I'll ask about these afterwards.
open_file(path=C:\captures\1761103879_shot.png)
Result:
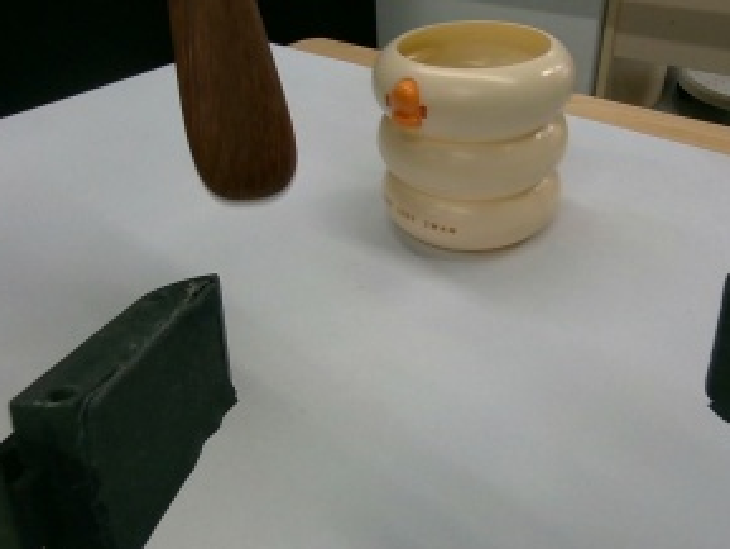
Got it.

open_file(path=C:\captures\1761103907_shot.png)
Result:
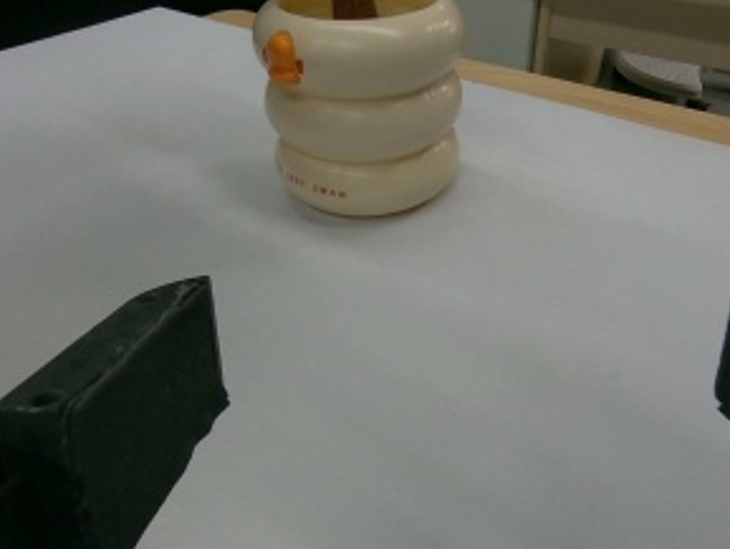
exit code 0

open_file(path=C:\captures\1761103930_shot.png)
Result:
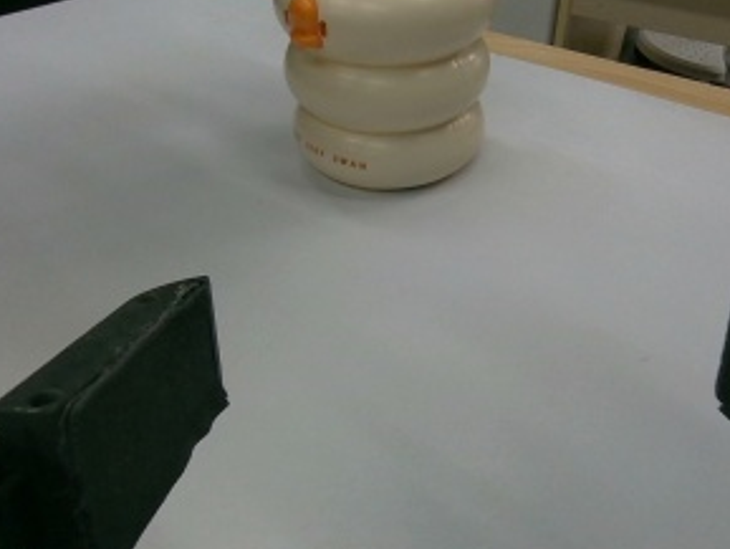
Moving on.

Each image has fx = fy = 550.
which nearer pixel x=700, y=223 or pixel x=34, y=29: Pixel x=700, y=223
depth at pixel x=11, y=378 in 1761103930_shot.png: 8.3 inches
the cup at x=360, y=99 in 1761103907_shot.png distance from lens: 9.8 inches
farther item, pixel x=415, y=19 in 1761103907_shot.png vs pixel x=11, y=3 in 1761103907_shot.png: Pixel x=11, y=3 in 1761103907_shot.png
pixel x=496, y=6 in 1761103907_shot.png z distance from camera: 55.2 inches
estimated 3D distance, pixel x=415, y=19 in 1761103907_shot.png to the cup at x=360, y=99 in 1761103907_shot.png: 1.7 inches
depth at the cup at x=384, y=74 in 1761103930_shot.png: 9.4 inches
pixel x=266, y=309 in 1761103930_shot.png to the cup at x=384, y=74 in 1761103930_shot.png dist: 4.5 inches
